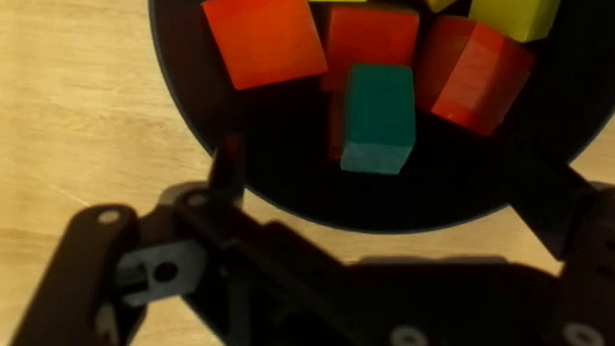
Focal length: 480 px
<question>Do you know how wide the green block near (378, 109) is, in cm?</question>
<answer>2.5 centimetres</answer>
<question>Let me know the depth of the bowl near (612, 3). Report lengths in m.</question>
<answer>0.173 metres</answer>
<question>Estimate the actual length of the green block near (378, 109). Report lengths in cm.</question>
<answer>4.2 centimetres</answer>
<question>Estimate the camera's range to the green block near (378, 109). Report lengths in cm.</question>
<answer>17.8 centimetres</answer>
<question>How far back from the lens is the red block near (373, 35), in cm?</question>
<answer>19.7 centimetres</answer>
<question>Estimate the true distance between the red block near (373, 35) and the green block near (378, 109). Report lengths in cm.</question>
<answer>3.5 centimetres</answer>
